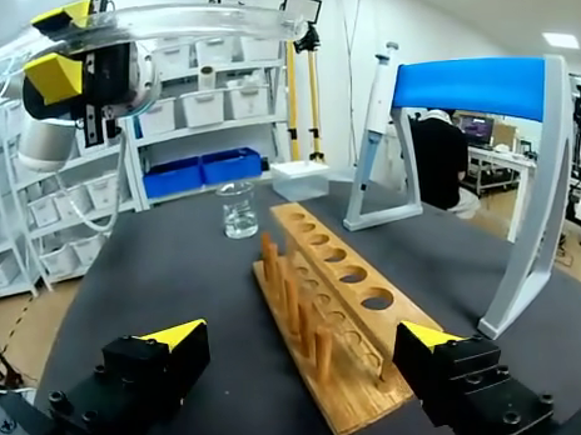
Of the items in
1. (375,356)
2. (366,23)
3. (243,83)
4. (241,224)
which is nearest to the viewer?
(375,356)

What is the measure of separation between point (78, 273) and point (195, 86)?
1818 millimetres

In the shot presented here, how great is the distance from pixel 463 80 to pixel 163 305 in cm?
44.6

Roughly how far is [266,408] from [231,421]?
0.030 meters

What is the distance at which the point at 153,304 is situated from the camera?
0.293 meters

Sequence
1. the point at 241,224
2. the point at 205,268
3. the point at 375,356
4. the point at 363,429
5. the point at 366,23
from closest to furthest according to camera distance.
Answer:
the point at 363,429, the point at 375,356, the point at 205,268, the point at 241,224, the point at 366,23

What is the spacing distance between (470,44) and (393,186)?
2.845m

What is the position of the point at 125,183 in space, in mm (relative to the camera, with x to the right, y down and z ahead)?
(-1230, -271, 1688)

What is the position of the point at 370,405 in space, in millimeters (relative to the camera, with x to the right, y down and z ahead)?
(54, 130, 142)

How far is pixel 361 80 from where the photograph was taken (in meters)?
2.457

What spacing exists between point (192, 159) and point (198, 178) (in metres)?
0.531

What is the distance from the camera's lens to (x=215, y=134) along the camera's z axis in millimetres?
2207

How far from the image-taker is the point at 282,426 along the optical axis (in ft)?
0.480

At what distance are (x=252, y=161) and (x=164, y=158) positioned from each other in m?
0.916

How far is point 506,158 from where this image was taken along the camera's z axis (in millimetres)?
1226

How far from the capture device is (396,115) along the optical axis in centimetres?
38.8

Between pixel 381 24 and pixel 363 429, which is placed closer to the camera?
pixel 363 429

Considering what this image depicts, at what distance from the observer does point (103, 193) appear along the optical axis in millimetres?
1537

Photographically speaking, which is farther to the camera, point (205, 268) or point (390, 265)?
point (205, 268)

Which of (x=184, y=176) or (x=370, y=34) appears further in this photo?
(x=370, y=34)

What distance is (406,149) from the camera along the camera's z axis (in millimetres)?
416

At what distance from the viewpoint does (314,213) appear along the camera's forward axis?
1.709 ft

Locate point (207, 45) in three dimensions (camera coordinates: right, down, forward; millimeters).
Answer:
(-593, -1209, 1500)
